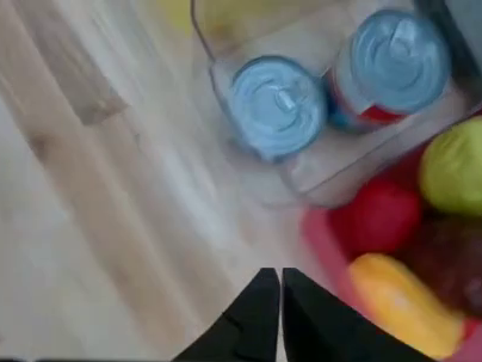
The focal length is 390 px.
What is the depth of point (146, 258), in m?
0.320
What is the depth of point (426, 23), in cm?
31.4
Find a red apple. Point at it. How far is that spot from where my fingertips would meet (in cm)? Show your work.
Where the fingertips would meet: at (279, 282), depth ≈ 10.9 cm
Red apple: at (376, 221), depth ≈ 30.8 cm
Ahead = object depth − fingertip depth = 30.8 − 10.9 = 19.9 cm
Right of the fingertips ≈ 9.6 cm
Down from the fingertips ≈ -1.4 cm
Straight-line distance = √(ahead² + right² + down²) = √(19.9² + 9.6² + (-1.4)²) = 22.1 cm
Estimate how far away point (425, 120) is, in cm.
39.9
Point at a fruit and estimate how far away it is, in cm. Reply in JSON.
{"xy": [402, 305], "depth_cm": 30.0}
